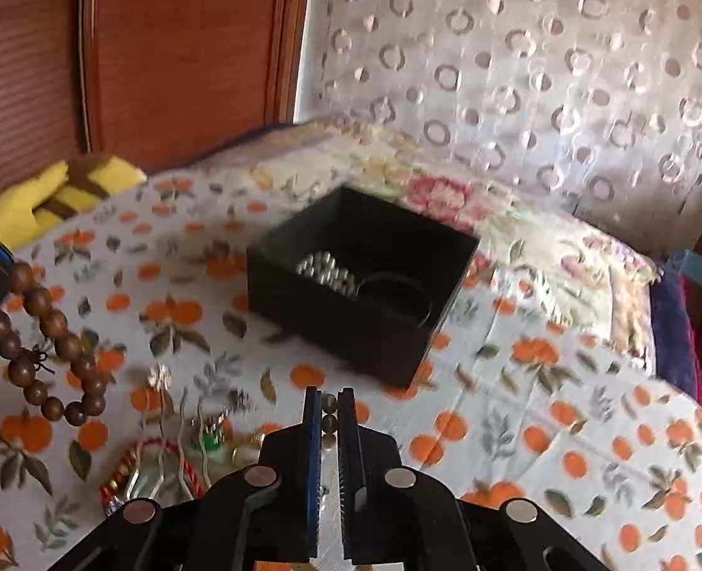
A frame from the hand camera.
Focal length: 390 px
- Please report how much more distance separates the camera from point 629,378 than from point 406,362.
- Along the depth axis, point 629,378 lies beyond point 406,362 by 2.0 in.
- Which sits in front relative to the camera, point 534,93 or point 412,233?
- Checking point 534,93 against point 412,233, the one with less depth is point 412,233.
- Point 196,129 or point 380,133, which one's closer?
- The nearer to the camera, of point 380,133 and point 196,129, is point 196,129.
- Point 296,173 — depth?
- From the lens, point 296,173 is about 40.0 in away.
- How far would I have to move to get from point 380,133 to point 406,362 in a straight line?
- The distance of point 380,133 from point 406,362 is about 52.1 in.
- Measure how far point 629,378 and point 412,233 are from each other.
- The actual distance between point 629,378 and point 412,233 is close to 9.4 in.
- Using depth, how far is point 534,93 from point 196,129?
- Measured in 3D, the distance from point 534,93 to point 196,129 is 62.5 in.
